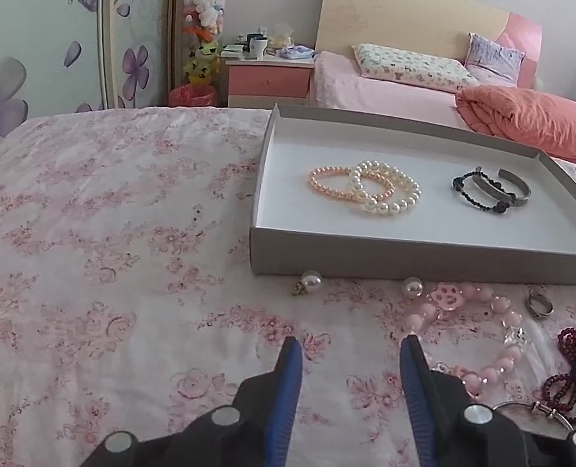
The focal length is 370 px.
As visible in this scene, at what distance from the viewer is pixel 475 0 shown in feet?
5.560

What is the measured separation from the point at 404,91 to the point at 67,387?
1712mm

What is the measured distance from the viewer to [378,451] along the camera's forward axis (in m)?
0.138

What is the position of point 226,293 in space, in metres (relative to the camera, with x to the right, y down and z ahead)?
(-0.036, 0.034, 0.208)

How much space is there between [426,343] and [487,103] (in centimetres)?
137.3

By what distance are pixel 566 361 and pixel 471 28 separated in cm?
232.4

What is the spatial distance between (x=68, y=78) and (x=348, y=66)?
1.352 metres

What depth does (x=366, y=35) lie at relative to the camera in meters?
1.892

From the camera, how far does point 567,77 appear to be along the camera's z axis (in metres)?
1.956

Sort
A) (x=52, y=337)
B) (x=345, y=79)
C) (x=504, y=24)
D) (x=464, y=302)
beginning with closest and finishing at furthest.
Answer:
(x=52, y=337)
(x=464, y=302)
(x=345, y=79)
(x=504, y=24)

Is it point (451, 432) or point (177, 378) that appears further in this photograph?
point (177, 378)

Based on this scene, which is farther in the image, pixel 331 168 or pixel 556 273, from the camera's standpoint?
pixel 331 168

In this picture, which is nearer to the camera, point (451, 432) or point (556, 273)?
point (451, 432)

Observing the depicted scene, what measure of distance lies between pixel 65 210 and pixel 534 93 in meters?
1.585

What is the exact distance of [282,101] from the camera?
1.896 m

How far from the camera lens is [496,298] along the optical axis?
202 mm

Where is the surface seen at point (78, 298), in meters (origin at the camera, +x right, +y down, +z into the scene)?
(-0.130, 0.037, 0.195)

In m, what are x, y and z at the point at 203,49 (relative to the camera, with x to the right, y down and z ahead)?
(-0.505, -1.023, 1.827)

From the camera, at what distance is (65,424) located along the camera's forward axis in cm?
13.5

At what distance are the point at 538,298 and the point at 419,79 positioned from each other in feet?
5.618

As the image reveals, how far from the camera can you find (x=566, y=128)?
997mm

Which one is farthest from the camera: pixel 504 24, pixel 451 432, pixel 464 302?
pixel 504 24

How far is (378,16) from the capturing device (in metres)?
1.818
